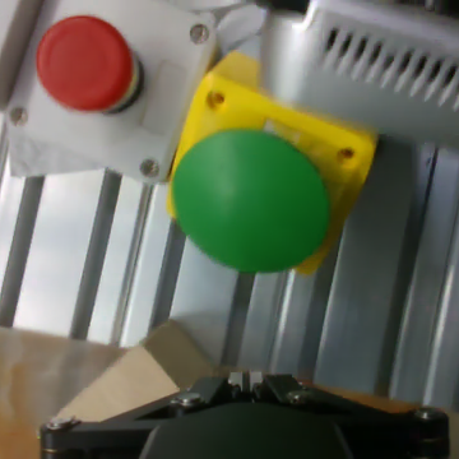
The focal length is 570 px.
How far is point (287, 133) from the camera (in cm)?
21.2
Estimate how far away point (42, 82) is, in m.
0.204
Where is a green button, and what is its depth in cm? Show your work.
Location: (249, 196)
Opposite edges: (195, 145), (306, 257)
Size in pixels = sqrt((306 - 195)**2 + (257 - 145)**2) = 158 px
Actual size ~ 5.8 cm
Distance from the camera = focal length * actual size / size in pixels = 570 * 5.8 / 158 = 20.9 cm
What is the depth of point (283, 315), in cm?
30.0
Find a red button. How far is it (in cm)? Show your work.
Location: (86, 64)
Opposite edges: (37, 63), (134, 63)
Size in pixels = 134 - 37 = 97 px
Actual size ~ 3.4 cm
Distance from the camera = focal length * actual size / size in pixels = 570 * 3.4 / 97 = 20.0 cm
